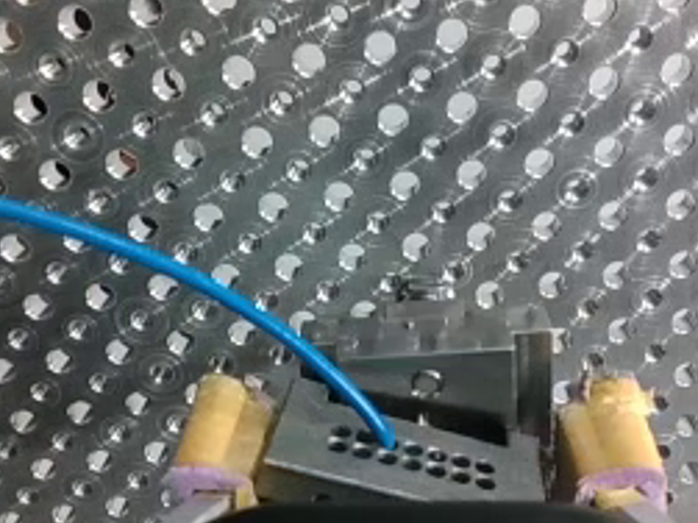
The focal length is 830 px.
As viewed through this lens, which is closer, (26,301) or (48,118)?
(48,118)

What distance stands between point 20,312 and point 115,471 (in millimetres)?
64

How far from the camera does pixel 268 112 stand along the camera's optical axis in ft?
0.790

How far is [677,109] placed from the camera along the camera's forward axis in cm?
23.5

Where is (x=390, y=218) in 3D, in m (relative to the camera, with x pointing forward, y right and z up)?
(0.251, 0.013, 0.013)

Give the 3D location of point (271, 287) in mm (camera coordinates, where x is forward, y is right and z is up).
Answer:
(262, -24, -8)

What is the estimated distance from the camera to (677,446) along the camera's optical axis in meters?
0.278

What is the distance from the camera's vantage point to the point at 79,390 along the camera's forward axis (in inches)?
11.05

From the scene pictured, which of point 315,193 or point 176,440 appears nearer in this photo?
point 315,193

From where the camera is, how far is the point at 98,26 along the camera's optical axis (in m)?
0.234

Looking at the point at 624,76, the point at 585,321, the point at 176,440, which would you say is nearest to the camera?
the point at 624,76

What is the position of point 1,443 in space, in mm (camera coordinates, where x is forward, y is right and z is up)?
(290, -116, -61)

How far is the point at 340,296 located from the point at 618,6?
0.381ft

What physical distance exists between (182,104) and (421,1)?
0.238 feet

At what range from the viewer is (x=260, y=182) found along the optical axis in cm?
24.9

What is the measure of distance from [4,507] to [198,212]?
135 millimetres

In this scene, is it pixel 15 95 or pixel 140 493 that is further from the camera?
pixel 140 493

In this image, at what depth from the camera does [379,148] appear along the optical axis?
0.243 metres

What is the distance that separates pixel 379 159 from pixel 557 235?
0.059 meters

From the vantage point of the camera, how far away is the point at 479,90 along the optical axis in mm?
235

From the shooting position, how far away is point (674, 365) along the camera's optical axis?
0.266 meters

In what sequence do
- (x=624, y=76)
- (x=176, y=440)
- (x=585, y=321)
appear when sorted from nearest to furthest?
(x=624, y=76), (x=585, y=321), (x=176, y=440)

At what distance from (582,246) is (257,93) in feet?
0.349
